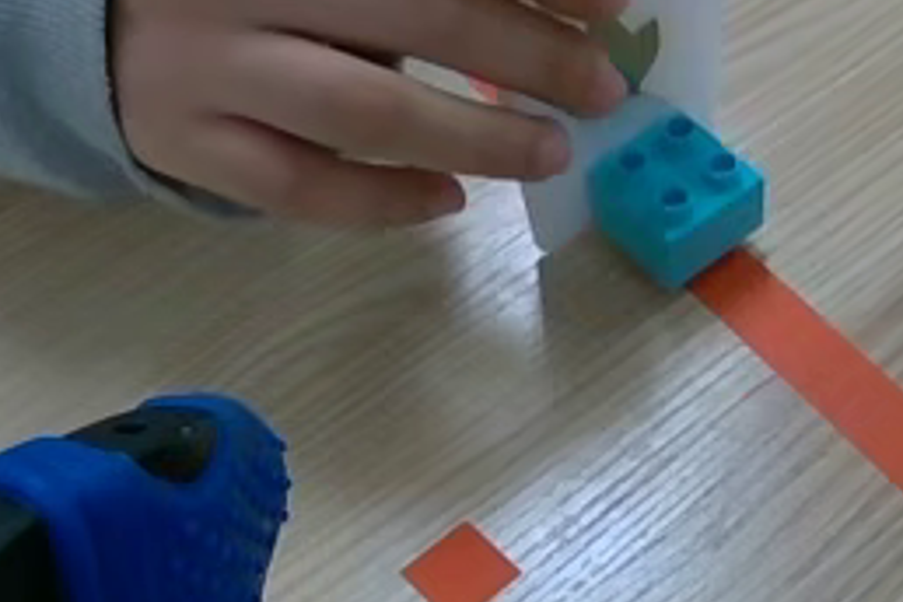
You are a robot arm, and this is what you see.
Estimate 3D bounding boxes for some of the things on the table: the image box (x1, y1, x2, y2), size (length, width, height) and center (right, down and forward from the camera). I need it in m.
1. teal toy brick: [588, 112, 766, 287], [0.035, 0.035, 0.026], [0.057, -0.022, 0.353] m

